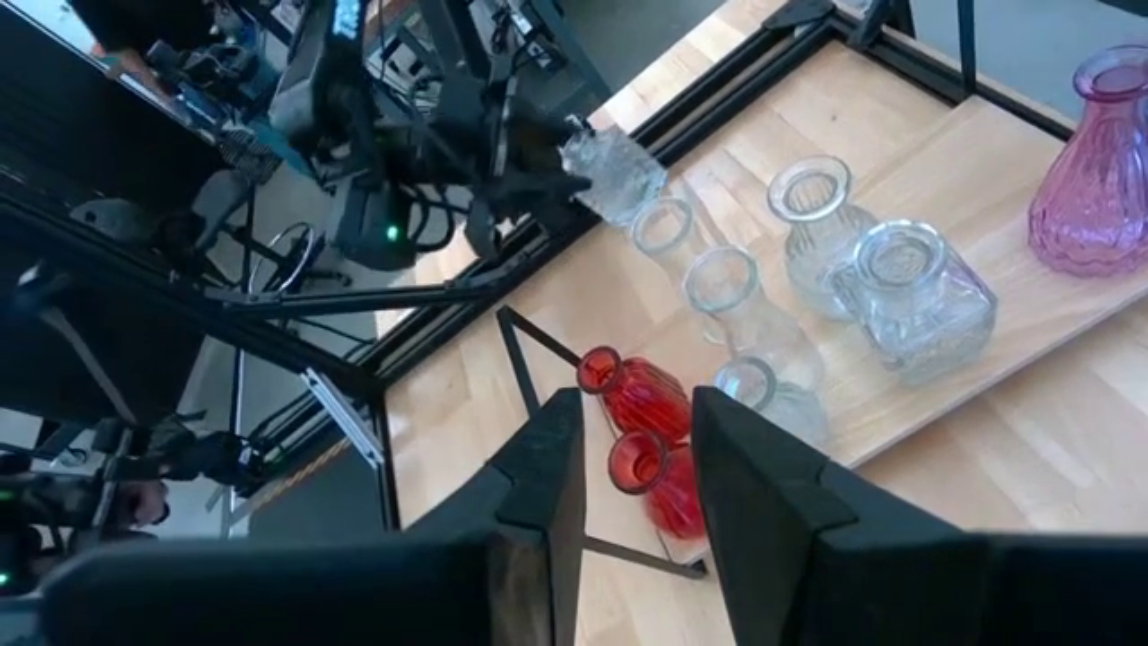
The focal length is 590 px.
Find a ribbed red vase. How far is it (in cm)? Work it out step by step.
Pixel: (639, 392)
Opposite edges: (617, 425), (654, 364)
Span in the image = sqrt((654 - 617)**2 + (425 - 364)**2) = 71 px
Real span ~ 5.6 cm
Depth = focal length * real span / span in the image = 590 * 5.6 / 71 = 46.5 cm
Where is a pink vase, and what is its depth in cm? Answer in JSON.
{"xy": [1089, 205], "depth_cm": 33.6}
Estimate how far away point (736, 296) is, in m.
0.356
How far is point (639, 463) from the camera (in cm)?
37.8
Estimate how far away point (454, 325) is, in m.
0.765
